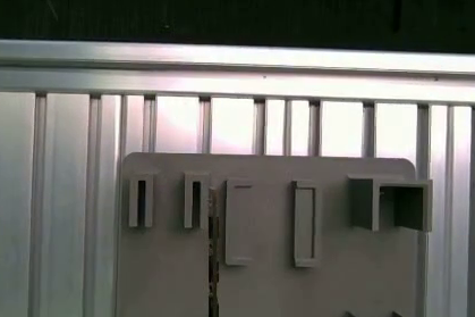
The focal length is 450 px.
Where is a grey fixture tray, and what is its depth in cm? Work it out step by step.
Location: (319, 265)
Edges: (117, 277), (417, 287)
Size in pixels = √((417 - 117)² + (287 - 277)²) = 300 px
True size ≈ 21.3 cm
Depth = focal length · true size / size in pixels = 450 · 21.3 / 300 = 31.9 cm
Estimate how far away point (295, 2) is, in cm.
113.5
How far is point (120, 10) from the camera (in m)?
1.131
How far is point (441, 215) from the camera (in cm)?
32.3
